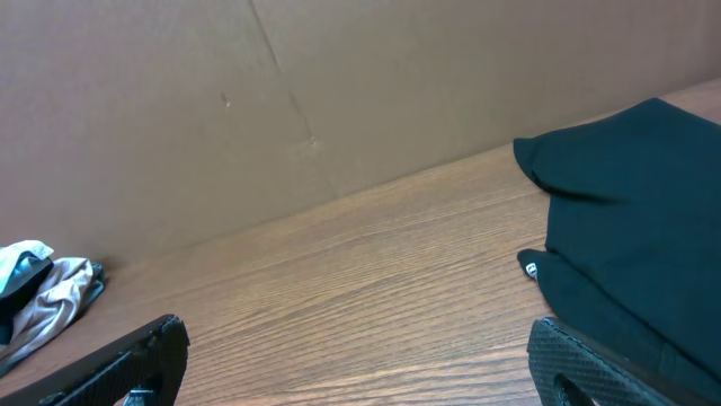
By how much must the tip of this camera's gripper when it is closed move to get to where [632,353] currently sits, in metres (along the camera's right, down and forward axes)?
(0.184, 0.067, 0.147)

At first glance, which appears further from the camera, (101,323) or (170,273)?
(170,273)

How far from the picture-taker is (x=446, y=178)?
0.569m

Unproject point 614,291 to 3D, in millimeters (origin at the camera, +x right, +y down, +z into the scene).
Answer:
(201, 70, 283)

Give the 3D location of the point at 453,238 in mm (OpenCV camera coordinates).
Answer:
(113, 43, 429)

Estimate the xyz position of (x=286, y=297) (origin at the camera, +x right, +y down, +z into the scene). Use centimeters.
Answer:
(-8.6, 11.7, 44.7)

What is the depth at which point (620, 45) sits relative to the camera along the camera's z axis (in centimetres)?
52.2

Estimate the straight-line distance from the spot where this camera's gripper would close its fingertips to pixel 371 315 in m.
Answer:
0.286

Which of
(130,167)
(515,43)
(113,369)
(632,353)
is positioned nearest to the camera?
(113,369)

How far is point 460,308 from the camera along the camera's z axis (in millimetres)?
334

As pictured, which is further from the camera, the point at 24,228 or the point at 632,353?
the point at 24,228

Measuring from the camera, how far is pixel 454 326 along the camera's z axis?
319 mm

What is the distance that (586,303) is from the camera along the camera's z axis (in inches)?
11.22

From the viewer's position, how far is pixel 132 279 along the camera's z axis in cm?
68.1

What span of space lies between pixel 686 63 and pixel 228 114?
695 mm

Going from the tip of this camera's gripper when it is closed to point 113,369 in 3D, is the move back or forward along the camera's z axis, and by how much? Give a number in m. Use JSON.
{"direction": "back", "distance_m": 0.028}

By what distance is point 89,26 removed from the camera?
20.18 inches

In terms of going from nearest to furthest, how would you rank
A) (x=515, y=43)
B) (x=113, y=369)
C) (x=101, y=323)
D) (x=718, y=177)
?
(x=113, y=369) → (x=718, y=177) → (x=515, y=43) → (x=101, y=323)

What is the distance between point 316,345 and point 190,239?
456mm

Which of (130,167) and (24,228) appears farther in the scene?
(24,228)

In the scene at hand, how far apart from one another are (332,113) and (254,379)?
38.8cm

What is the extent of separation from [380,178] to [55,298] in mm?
564

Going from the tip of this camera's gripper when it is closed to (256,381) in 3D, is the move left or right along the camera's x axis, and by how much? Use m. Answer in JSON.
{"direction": "left", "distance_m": 0.096}

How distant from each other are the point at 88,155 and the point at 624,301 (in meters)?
0.762

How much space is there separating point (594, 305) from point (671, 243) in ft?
0.289

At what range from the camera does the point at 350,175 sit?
0.632 meters

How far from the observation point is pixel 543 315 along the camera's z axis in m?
0.295
